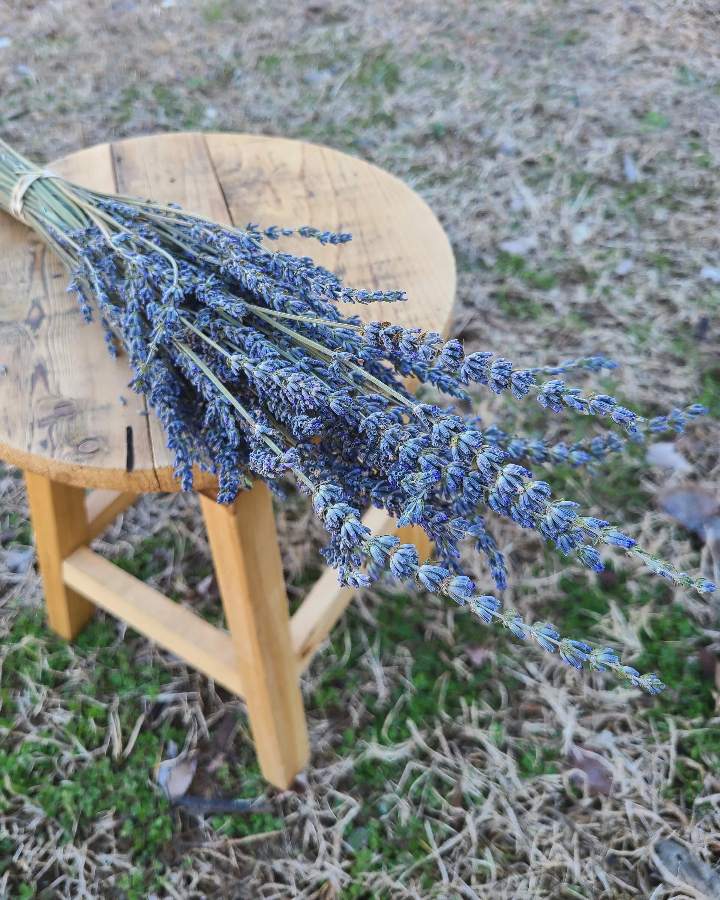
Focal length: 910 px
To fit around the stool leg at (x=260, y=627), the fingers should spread four centimetres.
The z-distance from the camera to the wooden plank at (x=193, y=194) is sixty-one centimetres.
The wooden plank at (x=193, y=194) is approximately eight centimetres in width.
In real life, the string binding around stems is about three centimetres long.
